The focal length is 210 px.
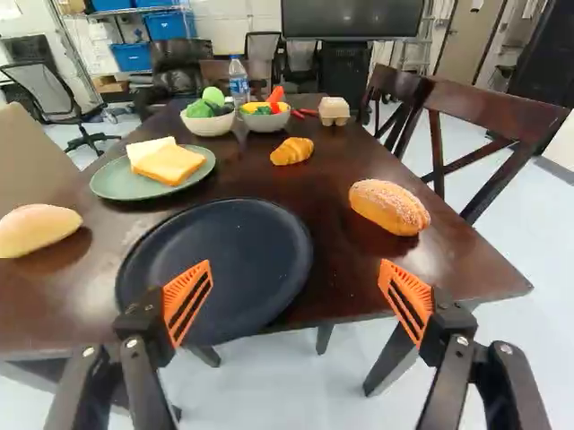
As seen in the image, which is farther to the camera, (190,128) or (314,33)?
(314,33)

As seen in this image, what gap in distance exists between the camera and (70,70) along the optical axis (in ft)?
9.210

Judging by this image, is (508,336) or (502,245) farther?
(502,245)

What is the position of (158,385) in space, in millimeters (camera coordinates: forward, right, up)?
(89, -58, -68)

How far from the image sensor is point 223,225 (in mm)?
344

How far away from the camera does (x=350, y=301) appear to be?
24.7 centimetres

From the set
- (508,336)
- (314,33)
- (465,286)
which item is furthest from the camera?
(314,33)

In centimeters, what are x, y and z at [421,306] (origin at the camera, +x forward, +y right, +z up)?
(12.4, 7.3, -4.8)

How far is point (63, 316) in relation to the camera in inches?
8.96

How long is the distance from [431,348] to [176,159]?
1.665ft

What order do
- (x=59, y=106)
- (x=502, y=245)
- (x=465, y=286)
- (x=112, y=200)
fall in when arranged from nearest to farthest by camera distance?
(x=465, y=286)
(x=112, y=200)
(x=502, y=245)
(x=59, y=106)

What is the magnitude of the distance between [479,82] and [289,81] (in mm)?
3674

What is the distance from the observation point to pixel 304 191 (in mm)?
419

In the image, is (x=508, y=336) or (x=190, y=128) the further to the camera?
(x=508, y=336)

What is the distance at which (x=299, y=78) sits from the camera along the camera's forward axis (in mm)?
3123

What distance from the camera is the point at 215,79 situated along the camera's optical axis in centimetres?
97.1

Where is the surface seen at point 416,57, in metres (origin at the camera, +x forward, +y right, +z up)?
(3.588, 2.058, 2.868)

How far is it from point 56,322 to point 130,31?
4.227 meters

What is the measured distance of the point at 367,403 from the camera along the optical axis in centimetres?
69.5

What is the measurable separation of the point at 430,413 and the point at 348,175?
43.2 centimetres

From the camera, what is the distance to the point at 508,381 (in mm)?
86

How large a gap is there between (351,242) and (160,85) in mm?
2995

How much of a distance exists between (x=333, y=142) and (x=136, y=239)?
0.513 metres
